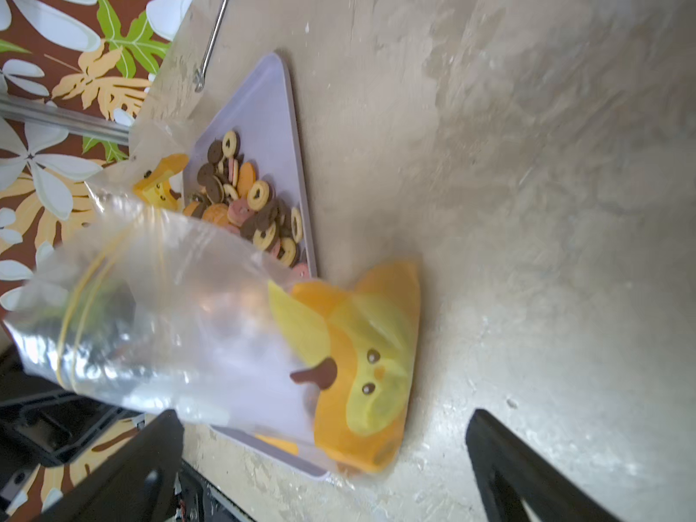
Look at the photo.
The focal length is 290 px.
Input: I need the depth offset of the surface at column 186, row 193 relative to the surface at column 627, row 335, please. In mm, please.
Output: ~314mm.
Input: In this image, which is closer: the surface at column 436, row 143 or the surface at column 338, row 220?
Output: The surface at column 436, row 143.
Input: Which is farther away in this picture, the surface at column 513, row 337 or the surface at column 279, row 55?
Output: The surface at column 279, row 55.
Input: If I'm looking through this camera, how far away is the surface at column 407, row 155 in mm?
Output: ~207mm.
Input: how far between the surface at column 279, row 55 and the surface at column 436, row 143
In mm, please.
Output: ~190mm.
